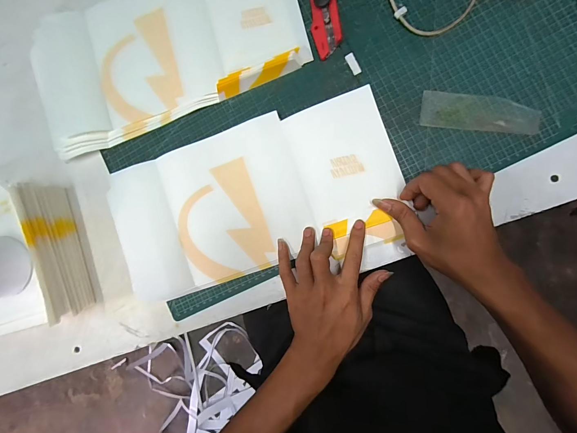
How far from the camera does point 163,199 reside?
1.214 feet

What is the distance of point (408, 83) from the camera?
335mm

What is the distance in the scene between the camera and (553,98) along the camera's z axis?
1.019 feet

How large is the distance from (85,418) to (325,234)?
153.6 cm

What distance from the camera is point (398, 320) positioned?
40.5cm

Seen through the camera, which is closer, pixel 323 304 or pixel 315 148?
pixel 323 304

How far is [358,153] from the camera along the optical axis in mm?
335

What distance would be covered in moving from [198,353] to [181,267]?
0.895 m

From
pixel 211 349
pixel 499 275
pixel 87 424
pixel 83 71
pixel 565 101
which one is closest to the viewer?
pixel 499 275

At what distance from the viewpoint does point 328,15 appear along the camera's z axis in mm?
341

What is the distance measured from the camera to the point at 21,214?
1.112 feet

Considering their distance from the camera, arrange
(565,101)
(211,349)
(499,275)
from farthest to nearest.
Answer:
1. (211,349)
2. (565,101)
3. (499,275)

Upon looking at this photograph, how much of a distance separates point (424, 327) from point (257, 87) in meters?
0.408

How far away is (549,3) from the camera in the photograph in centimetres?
31.4

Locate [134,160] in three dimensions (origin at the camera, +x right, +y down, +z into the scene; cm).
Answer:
(-21.3, -7.8, 38.6)

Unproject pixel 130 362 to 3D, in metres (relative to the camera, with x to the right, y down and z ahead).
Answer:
(-0.638, 0.591, 1.132)

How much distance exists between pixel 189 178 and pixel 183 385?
3.573 ft

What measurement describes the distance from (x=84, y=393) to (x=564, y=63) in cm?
173.6

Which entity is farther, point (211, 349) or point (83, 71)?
point (211, 349)

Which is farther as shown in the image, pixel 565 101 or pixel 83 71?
pixel 83 71

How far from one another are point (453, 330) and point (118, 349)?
0.487 metres

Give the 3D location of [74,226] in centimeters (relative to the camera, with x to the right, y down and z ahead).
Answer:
(-30.9, 1.5, 40.2)

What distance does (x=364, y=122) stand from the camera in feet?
1.094
